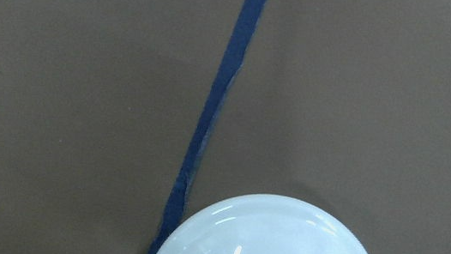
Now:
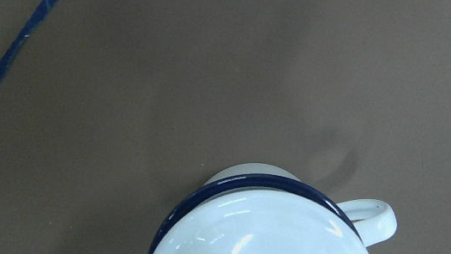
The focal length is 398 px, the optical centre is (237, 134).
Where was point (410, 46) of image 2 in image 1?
out of view
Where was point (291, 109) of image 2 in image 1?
out of view
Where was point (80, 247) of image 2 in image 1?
out of view
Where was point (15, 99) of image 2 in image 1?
out of view
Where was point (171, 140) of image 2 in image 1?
out of view
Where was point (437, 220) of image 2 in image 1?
out of view
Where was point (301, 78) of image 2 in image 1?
out of view
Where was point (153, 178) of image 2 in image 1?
out of view
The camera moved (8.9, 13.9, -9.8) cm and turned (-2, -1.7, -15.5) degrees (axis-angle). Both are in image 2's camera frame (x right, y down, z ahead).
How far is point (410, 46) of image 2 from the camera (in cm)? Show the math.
In image 1: out of view, so can't triangulate
Depth ≈ 28.3 cm
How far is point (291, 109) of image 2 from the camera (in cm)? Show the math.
In image 1: out of view, so can't triangulate
Depth ≈ 28.8 cm
